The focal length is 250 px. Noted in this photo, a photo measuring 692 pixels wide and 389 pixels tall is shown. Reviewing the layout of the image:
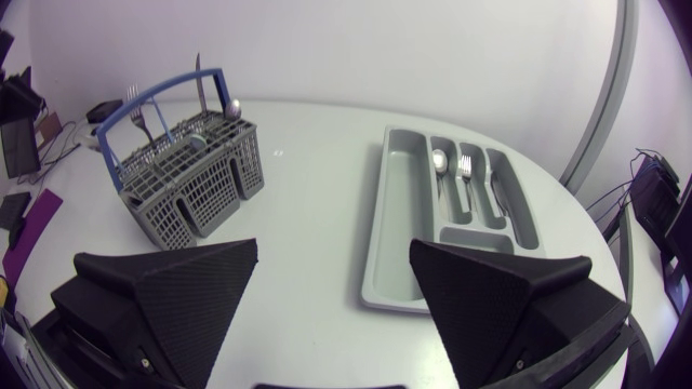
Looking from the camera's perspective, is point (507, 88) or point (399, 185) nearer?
point (399, 185)

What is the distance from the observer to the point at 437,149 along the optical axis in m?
0.484

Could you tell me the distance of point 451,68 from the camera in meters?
0.574

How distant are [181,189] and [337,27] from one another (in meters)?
0.549

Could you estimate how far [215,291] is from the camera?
6.0cm

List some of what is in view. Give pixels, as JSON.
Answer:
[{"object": "drawer organizer", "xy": [386, 232]}]

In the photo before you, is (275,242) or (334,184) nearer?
(275,242)

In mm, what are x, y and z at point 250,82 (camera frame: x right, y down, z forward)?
(-270, -315, 697)

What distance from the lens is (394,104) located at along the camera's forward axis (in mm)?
680

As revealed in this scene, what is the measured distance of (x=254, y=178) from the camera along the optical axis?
39.2 centimetres

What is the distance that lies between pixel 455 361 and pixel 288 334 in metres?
0.234

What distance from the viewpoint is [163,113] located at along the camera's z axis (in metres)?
0.682

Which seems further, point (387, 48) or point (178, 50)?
point (178, 50)

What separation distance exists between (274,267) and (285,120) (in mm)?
419

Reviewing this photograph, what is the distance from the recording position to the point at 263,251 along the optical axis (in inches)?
12.87

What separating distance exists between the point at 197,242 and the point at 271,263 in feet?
0.414

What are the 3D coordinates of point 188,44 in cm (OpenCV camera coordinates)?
(-49.3, -46.0, 61.8)

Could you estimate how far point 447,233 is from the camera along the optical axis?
12.45 inches
